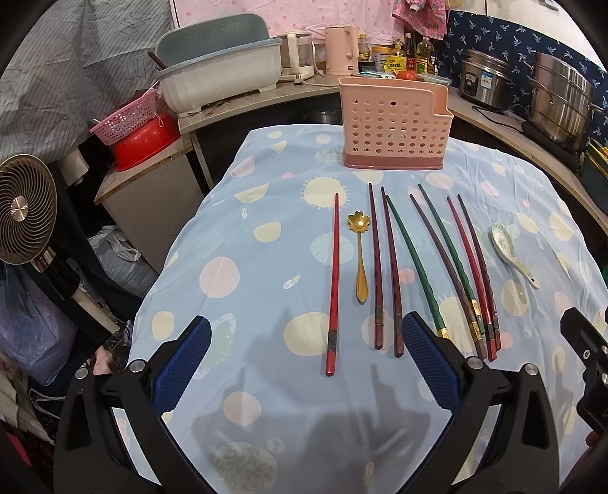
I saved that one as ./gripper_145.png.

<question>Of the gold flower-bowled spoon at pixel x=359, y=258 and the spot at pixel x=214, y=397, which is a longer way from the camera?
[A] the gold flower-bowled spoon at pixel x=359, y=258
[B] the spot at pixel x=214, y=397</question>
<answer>[A]</answer>
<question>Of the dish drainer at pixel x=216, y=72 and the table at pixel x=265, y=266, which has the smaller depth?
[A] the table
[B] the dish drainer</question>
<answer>[A]</answer>
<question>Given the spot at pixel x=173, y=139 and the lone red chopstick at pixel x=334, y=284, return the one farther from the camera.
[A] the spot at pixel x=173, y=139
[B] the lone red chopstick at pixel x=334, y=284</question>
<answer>[A]</answer>
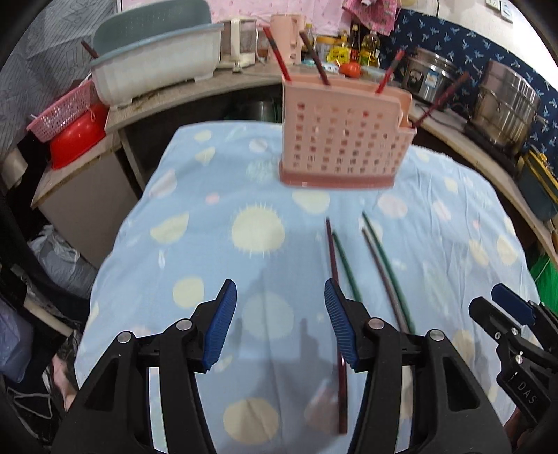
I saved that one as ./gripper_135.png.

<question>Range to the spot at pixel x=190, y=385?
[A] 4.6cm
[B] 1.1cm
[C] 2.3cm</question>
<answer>[A]</answer>
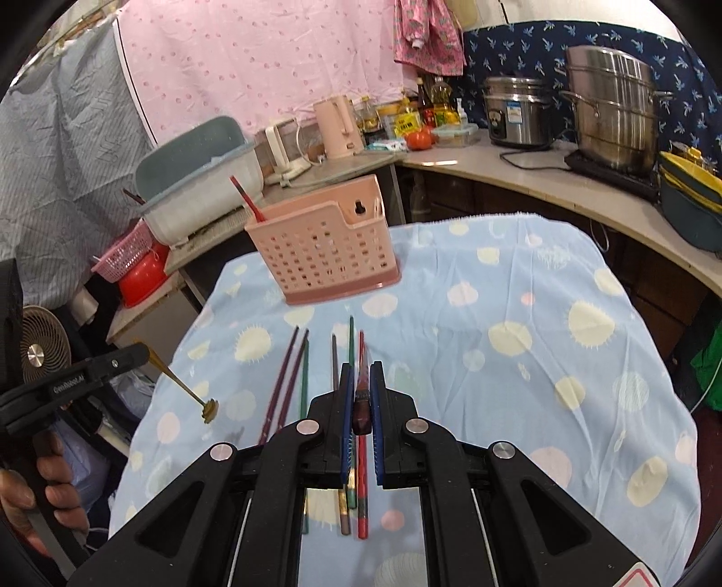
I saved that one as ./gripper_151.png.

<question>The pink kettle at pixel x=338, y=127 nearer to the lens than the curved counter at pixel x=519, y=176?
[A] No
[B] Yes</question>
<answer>[A]</answer>
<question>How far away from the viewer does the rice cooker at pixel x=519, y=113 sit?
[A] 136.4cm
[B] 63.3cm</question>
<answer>[B]</answer>
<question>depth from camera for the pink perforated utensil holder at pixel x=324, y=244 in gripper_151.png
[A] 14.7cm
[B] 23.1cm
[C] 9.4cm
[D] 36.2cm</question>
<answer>[D]</answer>
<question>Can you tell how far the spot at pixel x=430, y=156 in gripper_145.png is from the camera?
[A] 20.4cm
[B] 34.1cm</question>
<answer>[B]</answer>
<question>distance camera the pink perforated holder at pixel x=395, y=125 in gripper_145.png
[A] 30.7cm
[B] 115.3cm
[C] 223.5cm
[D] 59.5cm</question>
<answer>[A]</answer>
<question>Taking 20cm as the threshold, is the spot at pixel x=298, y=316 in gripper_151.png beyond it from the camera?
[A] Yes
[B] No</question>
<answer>[A]</answer>
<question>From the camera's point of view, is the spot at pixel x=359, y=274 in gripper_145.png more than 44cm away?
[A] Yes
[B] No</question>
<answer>[B]</answer>
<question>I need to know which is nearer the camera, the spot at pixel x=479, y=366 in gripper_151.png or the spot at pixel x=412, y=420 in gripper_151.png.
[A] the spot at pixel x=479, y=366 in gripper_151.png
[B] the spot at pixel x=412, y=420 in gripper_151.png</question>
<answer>[B]</answer>
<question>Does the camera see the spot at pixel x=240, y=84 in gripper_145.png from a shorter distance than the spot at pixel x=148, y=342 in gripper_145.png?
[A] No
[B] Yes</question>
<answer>[A]</answer>
